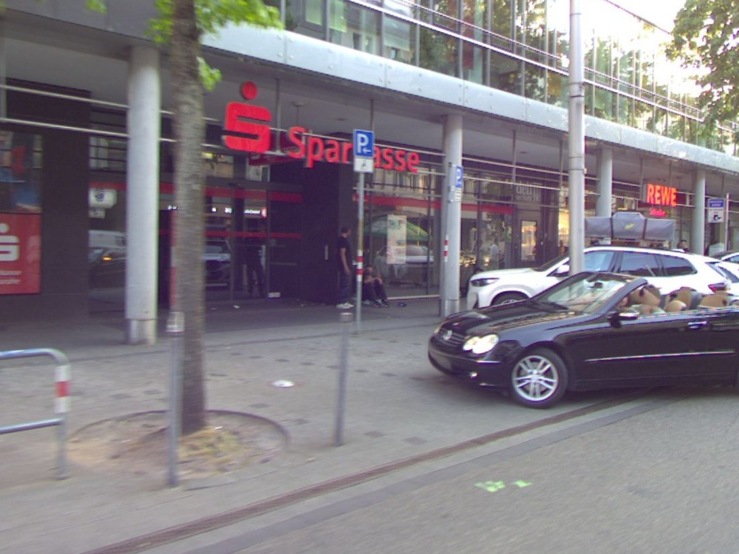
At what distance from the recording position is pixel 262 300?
15571 mm

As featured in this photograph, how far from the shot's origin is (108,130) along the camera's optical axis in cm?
889

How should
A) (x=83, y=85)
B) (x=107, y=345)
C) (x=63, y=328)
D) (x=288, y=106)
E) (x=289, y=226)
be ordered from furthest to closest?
1. (x=289, y=226)
2. (x=288, y=106)
3. (x=83, y=85)
4. (x=63, y=328)
5. (x=107, y=345)

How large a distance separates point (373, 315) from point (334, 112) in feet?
13.1

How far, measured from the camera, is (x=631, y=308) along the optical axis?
6846 millimetres

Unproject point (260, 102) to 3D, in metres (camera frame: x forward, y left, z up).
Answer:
(12.43, 2.04, 3.15)

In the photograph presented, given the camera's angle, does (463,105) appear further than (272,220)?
No

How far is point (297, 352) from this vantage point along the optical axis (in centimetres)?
908

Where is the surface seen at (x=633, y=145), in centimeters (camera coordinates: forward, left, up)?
(1805, -706, 342)

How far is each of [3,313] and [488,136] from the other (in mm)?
11005

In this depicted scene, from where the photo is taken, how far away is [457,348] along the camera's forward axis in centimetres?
733

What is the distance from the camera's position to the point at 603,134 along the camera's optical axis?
1668cm

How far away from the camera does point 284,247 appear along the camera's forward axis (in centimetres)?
1692

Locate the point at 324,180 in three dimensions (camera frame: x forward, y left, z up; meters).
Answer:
(15.64, 1.06, 2.19)

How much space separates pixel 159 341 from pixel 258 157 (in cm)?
474

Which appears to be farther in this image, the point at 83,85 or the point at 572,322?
the point at 83,85

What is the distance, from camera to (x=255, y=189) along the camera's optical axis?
50.4ft

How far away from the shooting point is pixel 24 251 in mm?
10794

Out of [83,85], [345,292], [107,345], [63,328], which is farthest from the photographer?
[345,292]

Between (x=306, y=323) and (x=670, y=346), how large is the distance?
6.31 meters

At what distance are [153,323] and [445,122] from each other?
690cm

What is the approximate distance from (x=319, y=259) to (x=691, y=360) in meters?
9.80

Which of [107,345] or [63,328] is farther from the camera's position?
[63,328]
